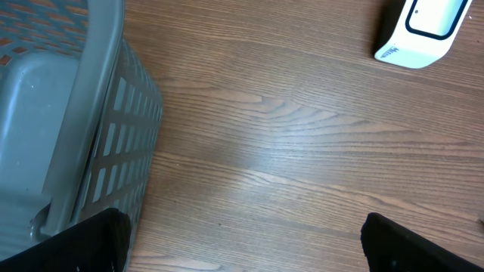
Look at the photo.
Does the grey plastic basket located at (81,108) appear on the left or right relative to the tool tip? left
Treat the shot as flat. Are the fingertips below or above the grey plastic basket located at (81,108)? below
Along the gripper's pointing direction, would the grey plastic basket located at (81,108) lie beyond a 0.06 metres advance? no
